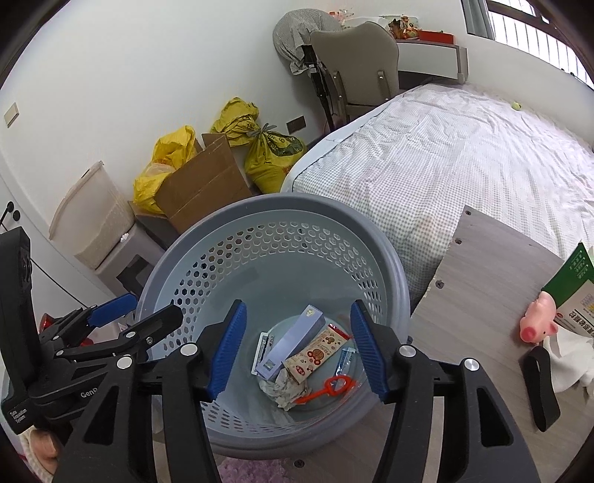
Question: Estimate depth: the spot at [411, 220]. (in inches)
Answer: 13.4 in

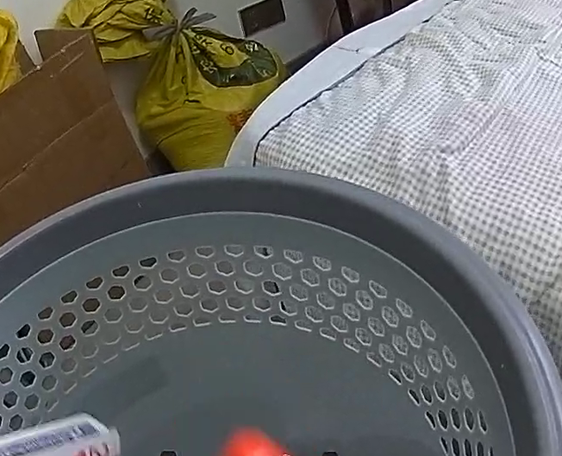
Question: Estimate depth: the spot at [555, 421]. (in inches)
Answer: 4.9 in

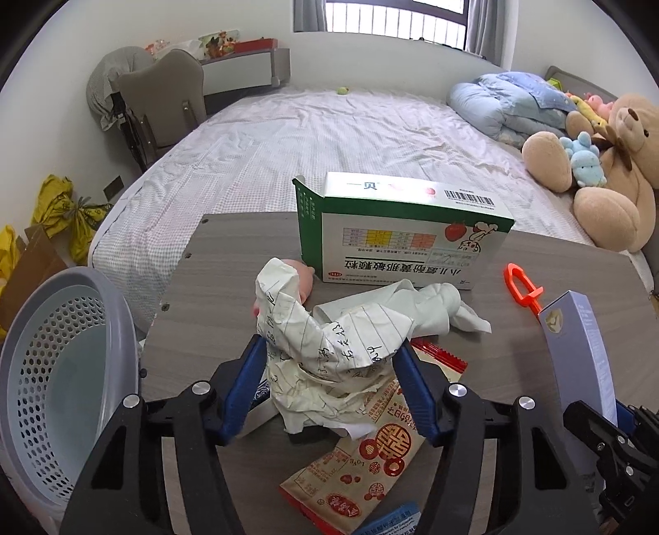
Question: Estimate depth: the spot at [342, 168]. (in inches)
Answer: 19.4 in

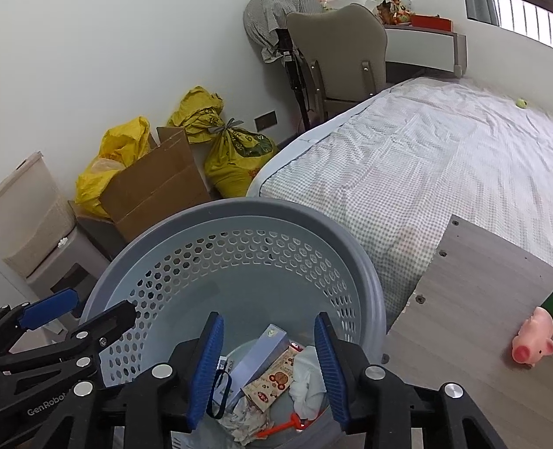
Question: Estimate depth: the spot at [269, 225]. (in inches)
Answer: 11.2 in

